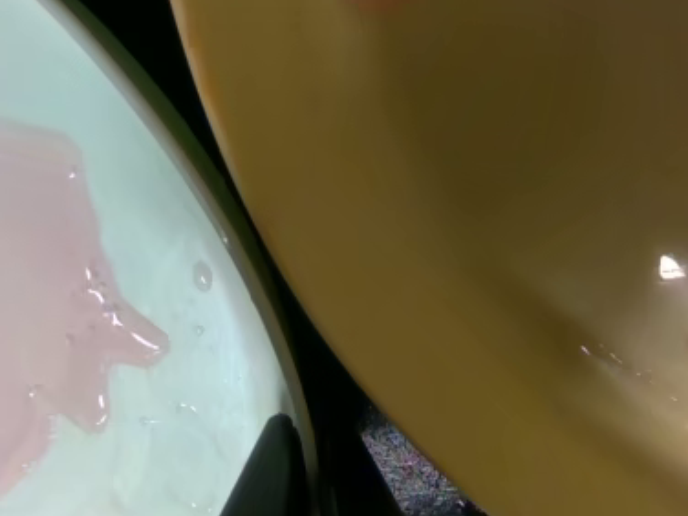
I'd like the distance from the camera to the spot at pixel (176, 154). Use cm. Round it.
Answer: About 8 centimeters
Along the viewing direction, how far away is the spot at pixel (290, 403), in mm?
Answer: About 86 millimeters
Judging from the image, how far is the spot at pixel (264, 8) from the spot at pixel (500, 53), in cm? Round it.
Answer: About 3 centimeters
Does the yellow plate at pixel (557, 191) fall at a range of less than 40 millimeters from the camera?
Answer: Nope
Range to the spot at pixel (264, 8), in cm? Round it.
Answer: About 6 centimeters
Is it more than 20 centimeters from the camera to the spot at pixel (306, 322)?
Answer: Nope
